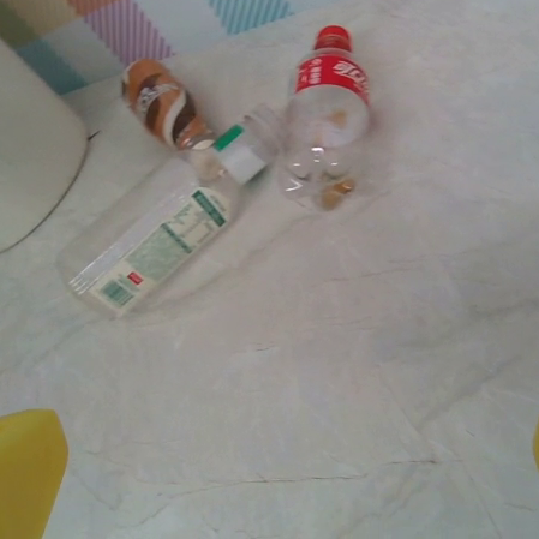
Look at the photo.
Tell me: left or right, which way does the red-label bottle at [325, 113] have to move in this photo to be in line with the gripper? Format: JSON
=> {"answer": "left"}
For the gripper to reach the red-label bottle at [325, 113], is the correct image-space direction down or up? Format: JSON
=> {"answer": "up"}
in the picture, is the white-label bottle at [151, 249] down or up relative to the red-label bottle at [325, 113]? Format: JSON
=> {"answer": "down"}
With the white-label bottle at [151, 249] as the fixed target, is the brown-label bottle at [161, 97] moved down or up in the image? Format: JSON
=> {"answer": "down"}
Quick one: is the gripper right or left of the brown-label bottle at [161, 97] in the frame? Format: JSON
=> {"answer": "right"}
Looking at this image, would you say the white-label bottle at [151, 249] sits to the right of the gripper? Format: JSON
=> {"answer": false}
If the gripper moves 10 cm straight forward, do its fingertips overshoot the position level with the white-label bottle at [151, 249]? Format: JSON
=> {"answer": false}
